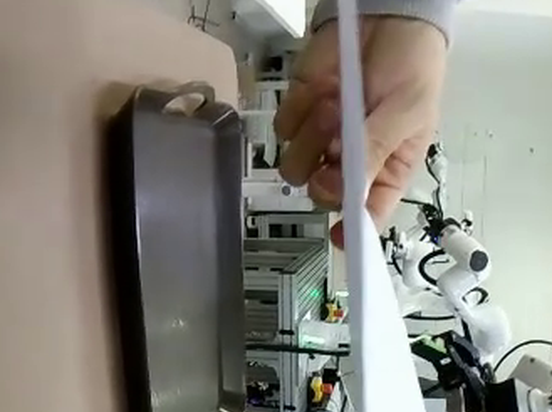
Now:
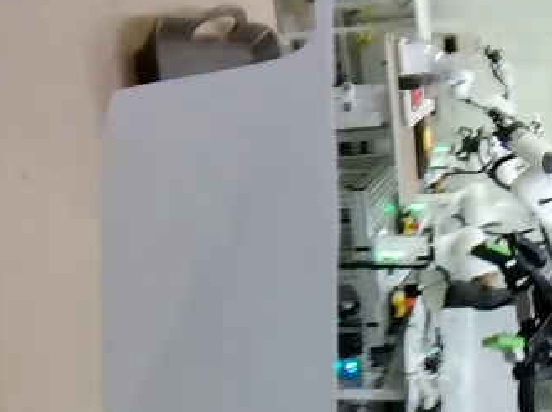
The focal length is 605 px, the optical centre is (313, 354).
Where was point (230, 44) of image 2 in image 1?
[196, 120]
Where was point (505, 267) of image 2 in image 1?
[440, 364]
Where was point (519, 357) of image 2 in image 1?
out of view
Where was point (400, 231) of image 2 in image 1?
[323, 317]
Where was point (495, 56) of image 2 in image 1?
[431, 150]
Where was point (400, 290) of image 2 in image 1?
[318, 375]
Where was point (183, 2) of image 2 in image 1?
[160, 74]
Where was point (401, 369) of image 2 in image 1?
out of view
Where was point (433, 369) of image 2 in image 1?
out of view
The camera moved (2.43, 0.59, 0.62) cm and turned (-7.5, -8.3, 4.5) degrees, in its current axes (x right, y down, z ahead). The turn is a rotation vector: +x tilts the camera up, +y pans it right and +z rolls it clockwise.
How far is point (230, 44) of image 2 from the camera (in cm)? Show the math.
Match in image 1: (196, 120)
Lens distortion: too large to triangulate
Depth by eye ≈ 56.3 cm
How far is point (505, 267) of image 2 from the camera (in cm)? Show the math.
Match in image 1: (440, 364)
Lens distortion: too large to triangulate
Depth by eye ≈ 57.1 cm
